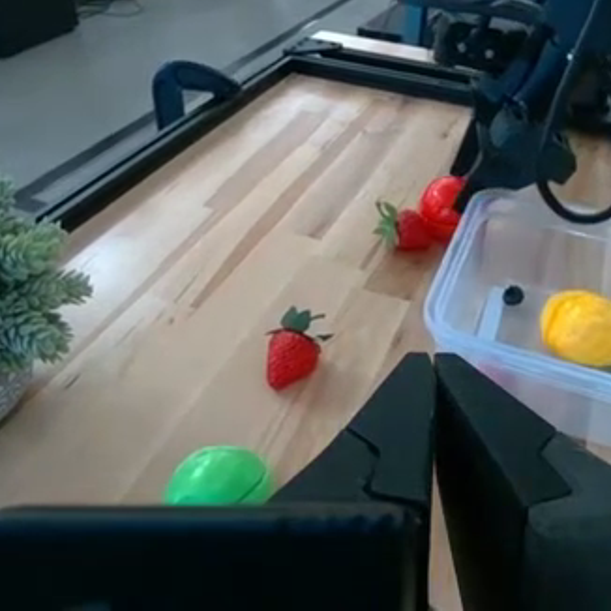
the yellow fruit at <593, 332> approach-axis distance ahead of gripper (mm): 244
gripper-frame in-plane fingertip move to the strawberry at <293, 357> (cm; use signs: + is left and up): [+6.7, -11.3]
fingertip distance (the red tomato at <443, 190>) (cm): 38.9
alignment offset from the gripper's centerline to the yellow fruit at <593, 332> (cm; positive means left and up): [-11.6, -10.3]
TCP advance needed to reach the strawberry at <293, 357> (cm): 23.1
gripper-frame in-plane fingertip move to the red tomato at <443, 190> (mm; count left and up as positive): [-33, -43]
